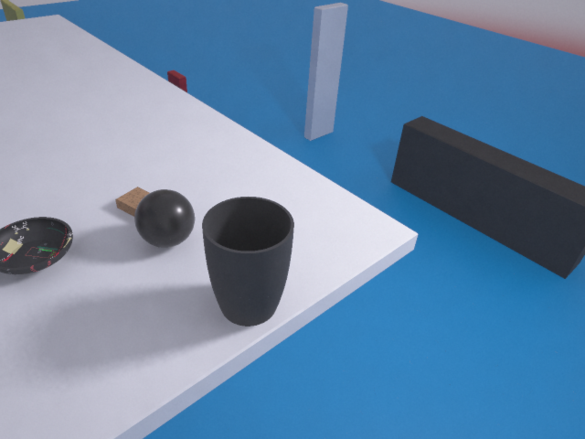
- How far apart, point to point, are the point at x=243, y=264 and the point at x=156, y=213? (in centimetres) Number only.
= 15.6
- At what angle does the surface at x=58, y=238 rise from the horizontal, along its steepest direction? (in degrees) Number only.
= 34
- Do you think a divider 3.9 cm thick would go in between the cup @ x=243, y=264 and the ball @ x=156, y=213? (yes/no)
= yes
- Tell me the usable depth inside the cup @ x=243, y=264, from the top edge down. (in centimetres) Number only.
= 10.1
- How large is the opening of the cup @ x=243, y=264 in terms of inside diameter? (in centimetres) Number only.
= 7.6
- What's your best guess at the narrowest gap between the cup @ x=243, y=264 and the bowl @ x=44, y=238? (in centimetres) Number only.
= 16.8
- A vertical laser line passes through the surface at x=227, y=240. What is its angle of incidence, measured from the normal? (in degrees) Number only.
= 86
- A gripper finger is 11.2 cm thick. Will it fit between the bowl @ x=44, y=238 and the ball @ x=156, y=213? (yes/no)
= no
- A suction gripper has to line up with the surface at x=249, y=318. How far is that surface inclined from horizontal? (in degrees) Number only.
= 77
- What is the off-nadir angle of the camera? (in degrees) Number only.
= 52
